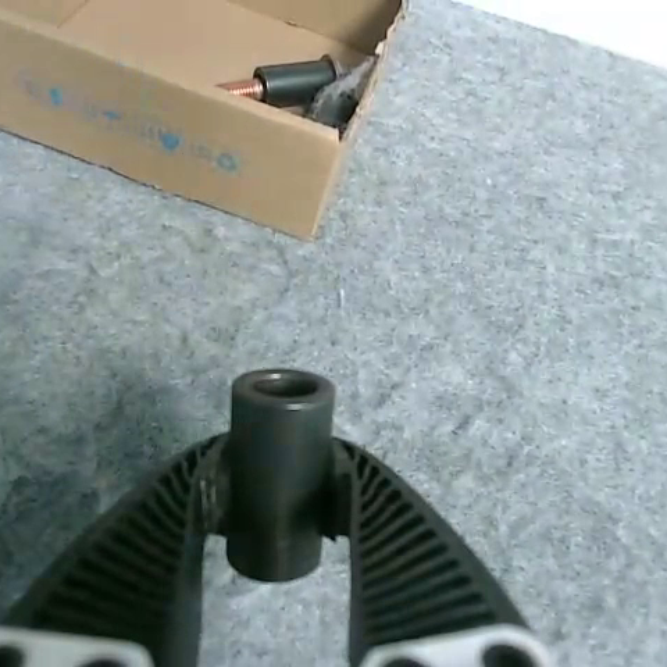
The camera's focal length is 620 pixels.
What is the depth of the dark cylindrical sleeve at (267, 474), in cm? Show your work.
True span ≈ 2.0 cm
Endpoints: (229, 474), (332, 476)
Span in the image = √((332 - 229)² + (476 - 474)²) = 103 px
Distance = focal length × true span / span in the image = 620 × 2.0 / 103 = 12.0 cm
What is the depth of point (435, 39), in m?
0.359
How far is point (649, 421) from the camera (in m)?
0.229
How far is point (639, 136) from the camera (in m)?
0.340
